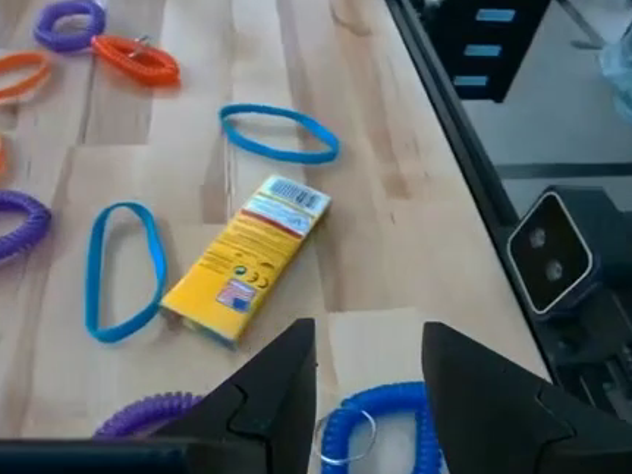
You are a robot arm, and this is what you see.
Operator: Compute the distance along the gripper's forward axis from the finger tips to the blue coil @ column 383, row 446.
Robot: 5.2 cm
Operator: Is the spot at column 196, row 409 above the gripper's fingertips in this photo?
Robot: no
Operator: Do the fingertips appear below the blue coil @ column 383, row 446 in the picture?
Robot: no
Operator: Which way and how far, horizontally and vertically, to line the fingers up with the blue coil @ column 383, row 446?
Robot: 1.3 cm right and 7.3 cm down
